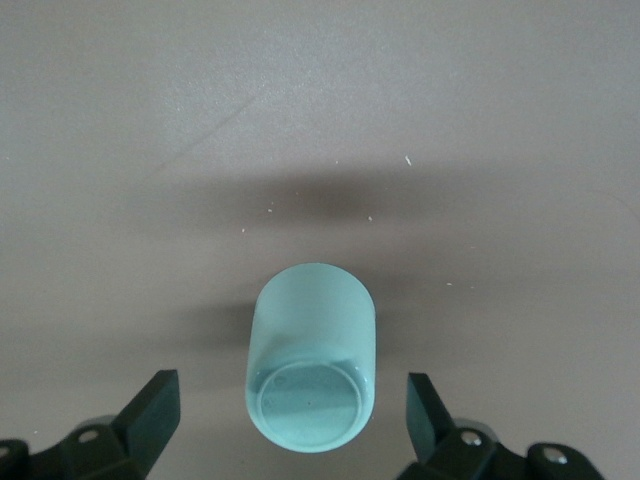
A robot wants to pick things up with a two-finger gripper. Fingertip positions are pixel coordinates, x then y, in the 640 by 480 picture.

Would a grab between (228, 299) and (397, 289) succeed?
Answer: No

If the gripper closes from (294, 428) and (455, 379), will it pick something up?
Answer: No

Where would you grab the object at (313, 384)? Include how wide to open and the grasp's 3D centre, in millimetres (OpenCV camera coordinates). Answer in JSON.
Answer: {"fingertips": [[230, 355], [392, 358]], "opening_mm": 80, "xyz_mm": [-5, 57, 191]}

